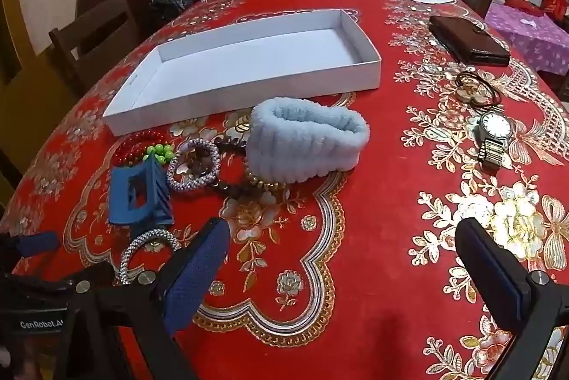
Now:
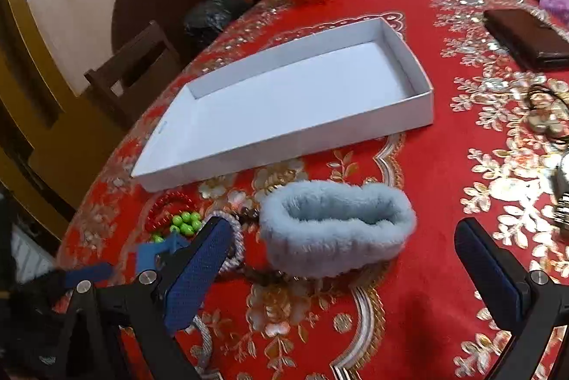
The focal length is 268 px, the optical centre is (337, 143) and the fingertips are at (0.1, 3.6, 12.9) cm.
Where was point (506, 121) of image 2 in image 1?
[438, 92]
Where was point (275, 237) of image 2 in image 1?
[266, 129]
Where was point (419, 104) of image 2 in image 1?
[370, 69]
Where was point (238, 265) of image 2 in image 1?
[214, 179]
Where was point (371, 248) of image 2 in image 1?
[337, 146]
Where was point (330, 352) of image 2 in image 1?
[299, 249]
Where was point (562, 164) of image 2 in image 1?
[482, 121]
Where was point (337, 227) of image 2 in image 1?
[314, 125]
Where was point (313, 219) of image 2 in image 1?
[294, 120]
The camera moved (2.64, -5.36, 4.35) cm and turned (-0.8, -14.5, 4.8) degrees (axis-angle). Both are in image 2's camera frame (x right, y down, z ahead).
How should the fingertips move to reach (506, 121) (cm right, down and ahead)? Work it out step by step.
Match in image 1: (438, 92)
Lens distortion: large, but it has little effect on this depth
With the camera's turn undone = (438, 92) rotated by (0.8, 14.5, -4.8) degrees = (520, 68)
Parallax in y = 68 - 121 = -53 px
Pixels from centre = 68 - 143 = -75 px
Depth = (focal length * move down - pixels from centre * move ahead) / parallax = (268 * (-5.36) - (-75) * 4.35) / (-53) = (-1436.48 - (-326.25)) / (-53) = -1110.23 / (-53) = 20.9 cm
Right of the camera ~ 15.4 cm
Down from the camera ~ -2.1 cm
Offset = (right, down, depth) - fingertips = (15.4, -2.1, 20.9) - (0.1, 3.6, 12.9) = (15.3, -5.7, 8.0) cm
Between the fingers? no
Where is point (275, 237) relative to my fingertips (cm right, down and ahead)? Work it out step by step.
Match in image 1: (266, 129)
Lens distortion: small
With the camera's turn undone = (266, 129) rotated by (0.8, 14.5, -4.8) degrees = (334, 129)
Parallax in y = 129 - 237 = -108 px
Pixels from centre = 129 - 143 = -14 px
Depth = (focal length * move down - pixels from centre * move ahead) / parallax = (268 * (-5.36) - (-14) * 4.35) / (-108) = (-1436.48 - (-60.9)) / (-108) = -1375.58 / (-108) = 12.7 cm
Right of the camera ~ -3.2 cm
Down from the camera ~ 4.8 cm
Offset = (right, down, depth) - fingertips = (-3.2, 4.8, 12.7) - (0.1, 3.6, 12.9) = (-3.3, 1.2, -0.2) cm
Between the fingers? maybe
